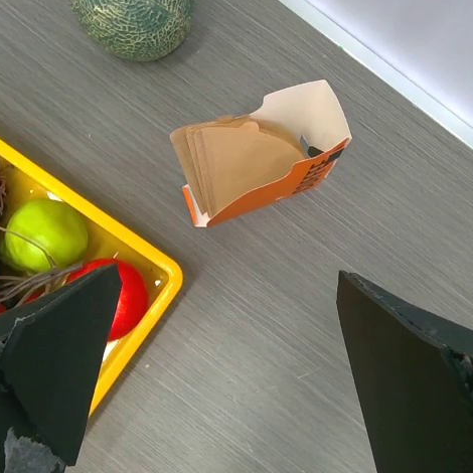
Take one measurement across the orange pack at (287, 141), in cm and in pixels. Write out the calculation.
Physical size ~ 15.4 cm
Edges: (187, 179), (345, 120)
Apparent size = sqrt((345 - 187)**2 + (179 - 120)**2) = 169 px
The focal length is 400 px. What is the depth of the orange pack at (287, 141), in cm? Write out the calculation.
Depth = focal length * physical size / apparent size = 400 * 15.4 / 169 = 36.4 cm
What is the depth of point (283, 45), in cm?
45.5
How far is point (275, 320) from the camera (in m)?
0.41
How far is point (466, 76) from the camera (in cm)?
41.9
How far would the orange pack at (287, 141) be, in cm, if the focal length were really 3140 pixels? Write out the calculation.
Depth = focal length * physical size / apparent size = 3140 * 15.4 / 169 = 286.1 cm
